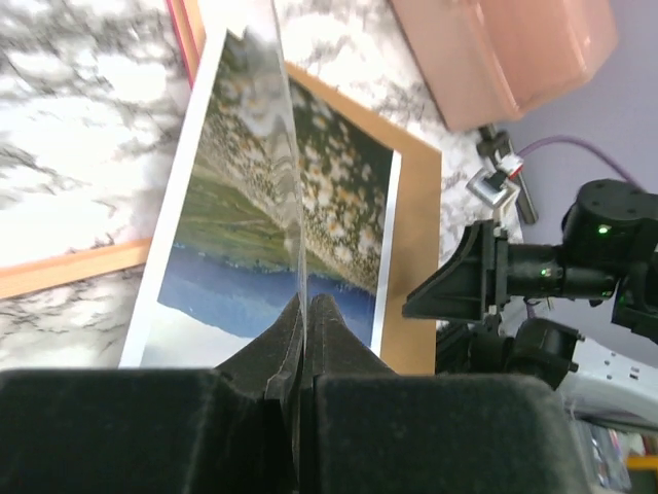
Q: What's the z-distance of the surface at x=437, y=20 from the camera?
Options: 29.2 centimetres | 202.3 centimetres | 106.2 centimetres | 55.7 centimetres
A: 55.7 centimetres
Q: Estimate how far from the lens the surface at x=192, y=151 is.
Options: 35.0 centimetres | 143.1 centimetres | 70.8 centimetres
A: 35.0 centimetres
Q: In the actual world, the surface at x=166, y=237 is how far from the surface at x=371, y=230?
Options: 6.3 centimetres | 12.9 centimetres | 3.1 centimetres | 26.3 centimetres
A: 26.3 centimetres
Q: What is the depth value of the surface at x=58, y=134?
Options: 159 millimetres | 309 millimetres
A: 309 millimetres
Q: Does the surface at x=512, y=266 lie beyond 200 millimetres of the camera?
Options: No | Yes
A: Yes
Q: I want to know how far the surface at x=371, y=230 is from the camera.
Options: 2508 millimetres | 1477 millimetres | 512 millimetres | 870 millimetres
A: 512 millimetres
